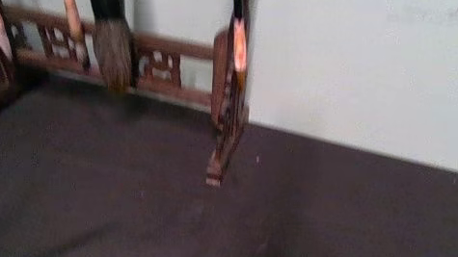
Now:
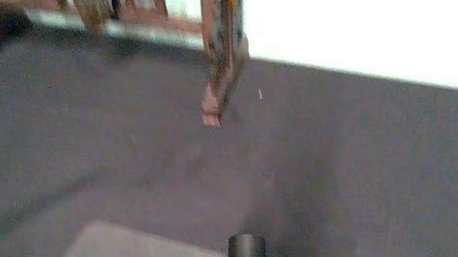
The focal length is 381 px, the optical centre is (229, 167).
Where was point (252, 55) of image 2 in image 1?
[251, 120]
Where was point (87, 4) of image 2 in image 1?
[112, 74]
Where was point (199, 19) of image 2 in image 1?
[209, 92]
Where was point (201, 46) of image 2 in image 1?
[207, 111]
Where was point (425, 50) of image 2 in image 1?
[403, 132]
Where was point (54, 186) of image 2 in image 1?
[68, 234]
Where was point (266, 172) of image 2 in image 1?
[261, 234]
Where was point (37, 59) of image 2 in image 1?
[54, 109]
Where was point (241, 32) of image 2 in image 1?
[244, 103]
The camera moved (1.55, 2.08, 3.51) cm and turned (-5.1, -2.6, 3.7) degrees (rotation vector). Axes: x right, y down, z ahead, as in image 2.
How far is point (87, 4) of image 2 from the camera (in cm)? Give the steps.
Match in image 1: (112, 74)
Lens distortion: small
Corrected for the turn = (112, 74) rotated by (5.1, 2.6, -3.7) degrees = (121, 46)
Shift in y = 46 - 4 = 42 px
Pixels from centre = 46 - 167 = -121 px
Depth = (focal length × move down - pixels from centre × move ahead) / shift = (381 × 2.08 - (-121) × 3.51) / 42 = (792.48 - (-424.71)) / 42 = 1217.19 / 42 = 29.0 cm
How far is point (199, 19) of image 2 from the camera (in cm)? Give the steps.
Match in image 1: (209, 92)
Lens distortion: small
Corrected for the turn = (209, 92) rotated by (5.1, 2.6, -3.7) degrees = (220, 57)
Shift in y = 57 - 19 = 38 px
Pixels from centre = 57 - 167 = -110 px
Depth = (focal length × move down - pixels from centre × move ahead) / shift = (381 × 2.08 - (-110) × 3.51) / 38 = (792.48 - (-386.1)) / 38 = 1178.58 / 38 = 31.0 cm
